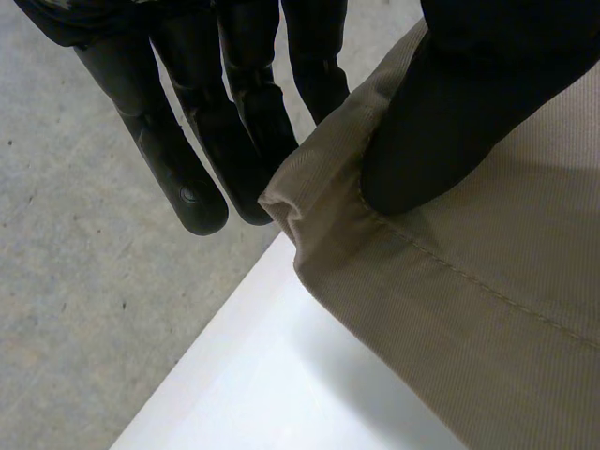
distance camera to point 280,259 - 435 millimetres
point 307,332 distance to camera - 265 millimetres
camera range to point 172,357 - 475 millimetres
point 255,258 camera range - 517 millimetres
point 22,356 z distance from camera - 419 millimetres
point 185,383 depth (from camera) - 396 millimetres
point 36,54 camera distance - 432 millimetres
